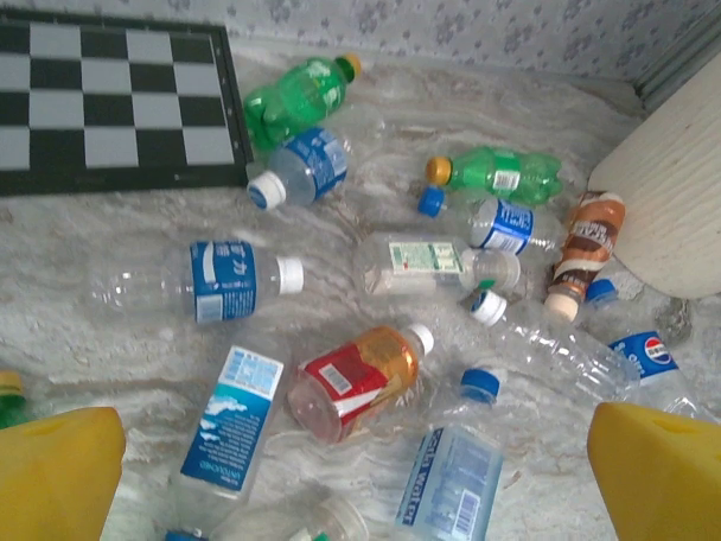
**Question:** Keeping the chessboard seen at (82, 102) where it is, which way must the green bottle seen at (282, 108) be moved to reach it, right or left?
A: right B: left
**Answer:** B

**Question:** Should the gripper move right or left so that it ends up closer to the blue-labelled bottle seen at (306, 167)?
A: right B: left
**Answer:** B

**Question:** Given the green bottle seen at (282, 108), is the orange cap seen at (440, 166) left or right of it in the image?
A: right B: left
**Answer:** A

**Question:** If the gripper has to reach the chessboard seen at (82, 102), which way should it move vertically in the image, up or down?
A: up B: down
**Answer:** A

